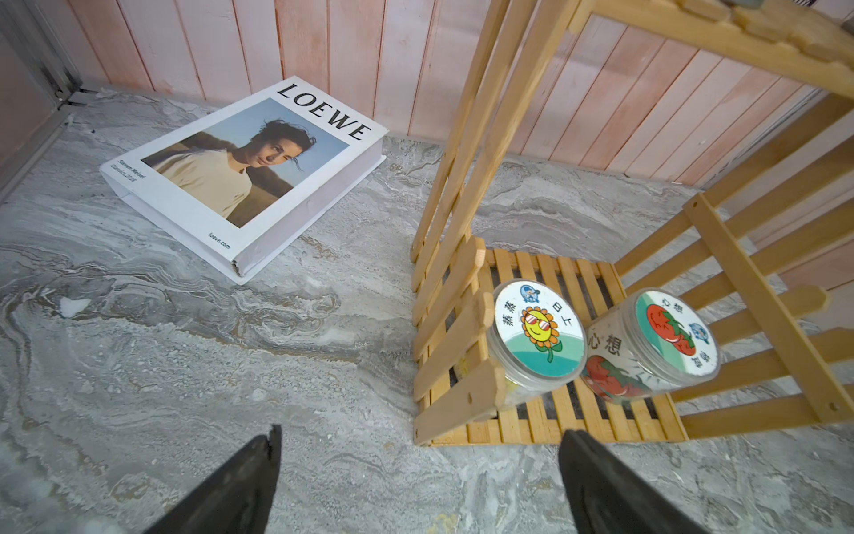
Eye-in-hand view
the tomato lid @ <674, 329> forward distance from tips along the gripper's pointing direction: 14.7 centimetres
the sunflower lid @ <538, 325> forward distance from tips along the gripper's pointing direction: 12.5 centimetres
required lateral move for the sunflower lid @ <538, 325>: Right
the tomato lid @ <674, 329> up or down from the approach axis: Down
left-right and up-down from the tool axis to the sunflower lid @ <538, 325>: Right: 9.1 centimetres, down: 4.9 centimetres
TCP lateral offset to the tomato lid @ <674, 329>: Right: 22.0 centimetres
